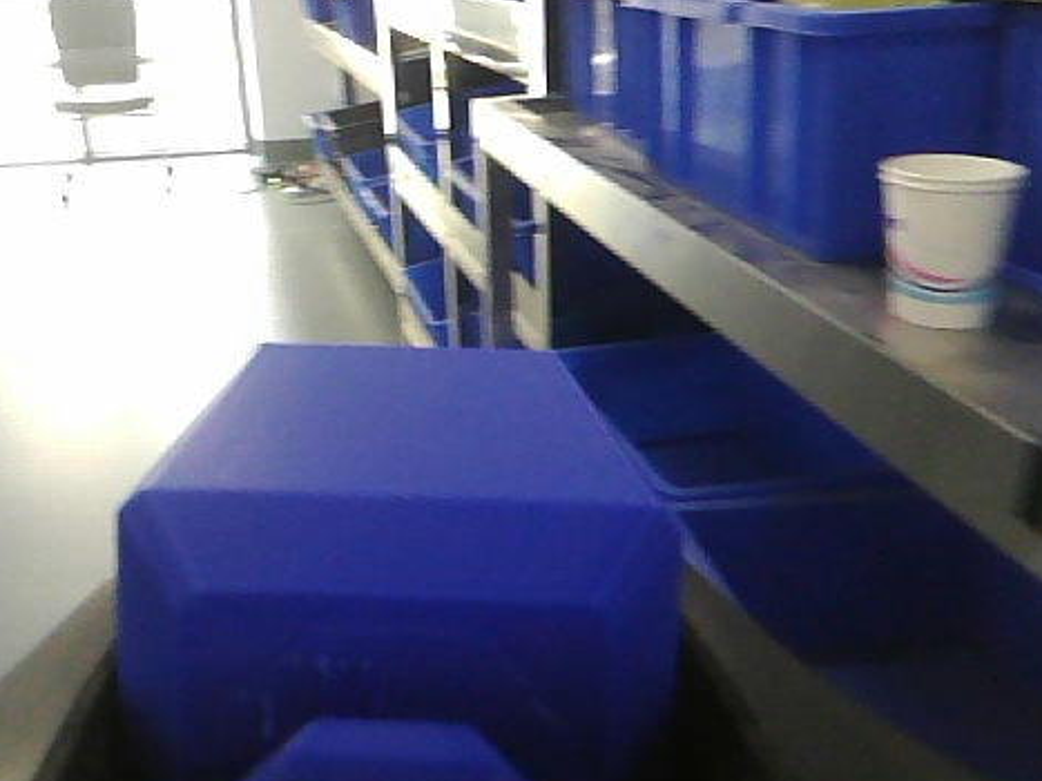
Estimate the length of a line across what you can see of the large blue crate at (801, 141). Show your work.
Real size ≈ 17.1 cm
Edges: (792, 243), (813, 10)
Size in the image = √((813 - 792)² + (243 - 10)²) = 234 px
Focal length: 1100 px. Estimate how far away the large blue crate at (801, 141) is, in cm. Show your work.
Distance from the camera = focal length × real size / size in the image = 1100 × 17.1 / 234 = 80.4 cm
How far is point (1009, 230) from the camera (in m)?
0.751
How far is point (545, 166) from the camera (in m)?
1.248
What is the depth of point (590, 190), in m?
1.098
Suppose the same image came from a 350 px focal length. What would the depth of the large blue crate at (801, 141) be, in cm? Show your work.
Distance from the camera = focal length × real size / size in the image = 350 × 17.1 / 234 = 25.6 cm
